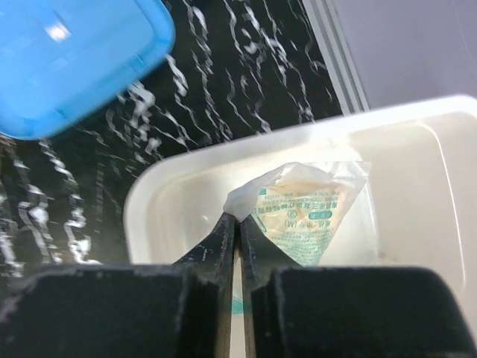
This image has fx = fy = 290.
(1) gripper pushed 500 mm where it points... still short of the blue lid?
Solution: no
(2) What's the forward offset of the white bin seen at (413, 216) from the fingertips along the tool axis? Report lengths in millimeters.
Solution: 120 mm ahead.
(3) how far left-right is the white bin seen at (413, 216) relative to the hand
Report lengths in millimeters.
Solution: Roughly 219 mm right.
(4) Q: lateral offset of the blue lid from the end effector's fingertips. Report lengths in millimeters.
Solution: Maybe 199 mm left.
